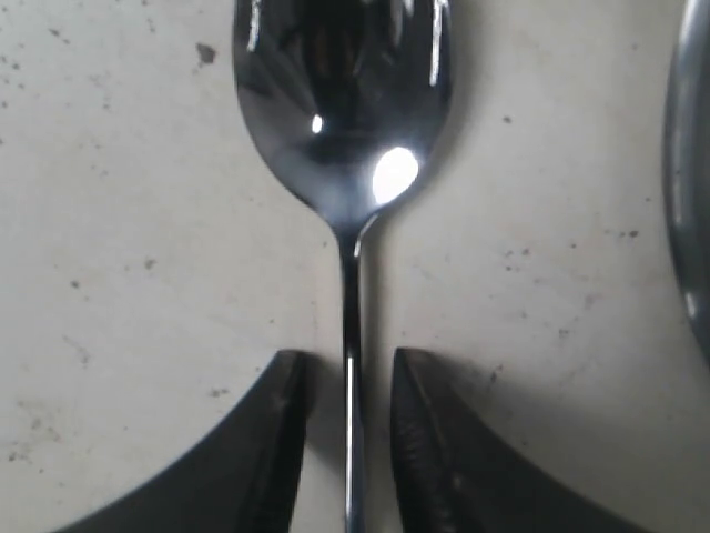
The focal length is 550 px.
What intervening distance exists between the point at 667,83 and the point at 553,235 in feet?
0.113

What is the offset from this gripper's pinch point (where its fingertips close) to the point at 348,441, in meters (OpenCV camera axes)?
(0.000, 0.012, 0.003)

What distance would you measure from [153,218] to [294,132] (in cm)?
3.6

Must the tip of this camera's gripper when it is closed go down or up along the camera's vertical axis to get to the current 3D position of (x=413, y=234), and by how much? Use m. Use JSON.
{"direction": "up", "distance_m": 0.034}

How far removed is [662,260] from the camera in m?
0.113

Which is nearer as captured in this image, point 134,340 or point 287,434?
point 287,434

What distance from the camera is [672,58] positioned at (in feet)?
0.302

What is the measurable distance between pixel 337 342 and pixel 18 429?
7.8 centimetres

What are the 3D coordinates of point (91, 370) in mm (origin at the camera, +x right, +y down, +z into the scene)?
(-58, 28, 123)

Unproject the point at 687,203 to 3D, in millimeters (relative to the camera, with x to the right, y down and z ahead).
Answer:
(59, -7, 98)

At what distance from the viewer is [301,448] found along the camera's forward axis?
0.106 m

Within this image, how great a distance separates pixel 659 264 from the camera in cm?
11.4

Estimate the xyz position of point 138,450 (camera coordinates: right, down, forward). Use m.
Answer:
(-0.050, 0.048, 0.129)

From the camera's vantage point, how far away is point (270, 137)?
10.1cm

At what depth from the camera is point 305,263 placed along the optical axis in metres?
0.115

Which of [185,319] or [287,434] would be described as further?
[185,319]

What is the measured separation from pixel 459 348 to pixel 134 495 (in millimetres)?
74

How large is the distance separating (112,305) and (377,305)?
0.187 feet

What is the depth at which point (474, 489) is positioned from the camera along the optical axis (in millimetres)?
68

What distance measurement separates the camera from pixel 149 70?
10.4 cm

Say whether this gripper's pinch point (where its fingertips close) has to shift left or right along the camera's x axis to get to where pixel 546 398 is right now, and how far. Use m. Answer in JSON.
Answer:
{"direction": "right", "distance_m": 0.044}

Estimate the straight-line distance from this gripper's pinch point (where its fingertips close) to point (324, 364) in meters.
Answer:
0.008

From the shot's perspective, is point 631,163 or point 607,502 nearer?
point 631,163

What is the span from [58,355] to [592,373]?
0.118 metres

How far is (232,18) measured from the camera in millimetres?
101
